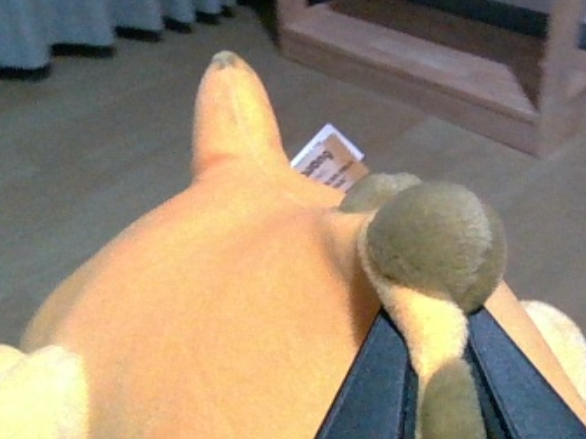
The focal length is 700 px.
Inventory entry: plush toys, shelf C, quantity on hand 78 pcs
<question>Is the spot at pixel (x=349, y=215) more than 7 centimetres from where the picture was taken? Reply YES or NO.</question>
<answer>YES</answer>
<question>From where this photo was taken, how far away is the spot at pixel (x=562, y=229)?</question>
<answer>95.6 centimetres</answer>
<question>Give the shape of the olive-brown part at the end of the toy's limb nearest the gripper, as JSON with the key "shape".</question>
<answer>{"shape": "rounded, ball-like"}</answer>
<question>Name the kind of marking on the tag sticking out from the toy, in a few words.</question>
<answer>dark printed lettering</answer>
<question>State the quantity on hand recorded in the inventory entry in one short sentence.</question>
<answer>The quantity on hand is 78 pcs.</answer>
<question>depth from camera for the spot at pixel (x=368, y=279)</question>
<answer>10.3 centimetres</answer>
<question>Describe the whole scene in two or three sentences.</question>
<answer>A soft orange-yellow plush toy with olive-brown parts fills much of the view, with dark gripper fingers at the lower right and a small printed tag sticking out behind it. Behind it is a greyish-brown floor, with a wooden frame at the upper right and blue-grey pleated fabric at the upper left.</answer>
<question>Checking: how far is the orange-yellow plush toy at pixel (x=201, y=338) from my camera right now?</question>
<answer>13.0 centimetres</answer>
